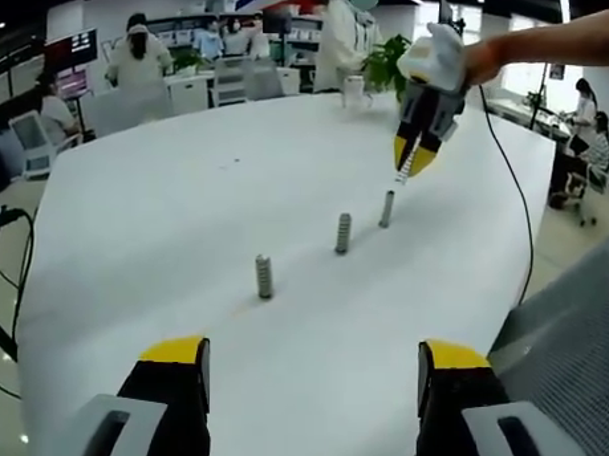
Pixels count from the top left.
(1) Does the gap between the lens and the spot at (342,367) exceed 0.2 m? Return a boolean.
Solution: true
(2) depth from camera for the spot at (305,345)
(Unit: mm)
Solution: 257
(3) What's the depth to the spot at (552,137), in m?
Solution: 2.013
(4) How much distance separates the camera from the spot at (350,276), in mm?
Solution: 335
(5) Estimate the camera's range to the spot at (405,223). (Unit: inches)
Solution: 16.8
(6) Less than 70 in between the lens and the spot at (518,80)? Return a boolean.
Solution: false
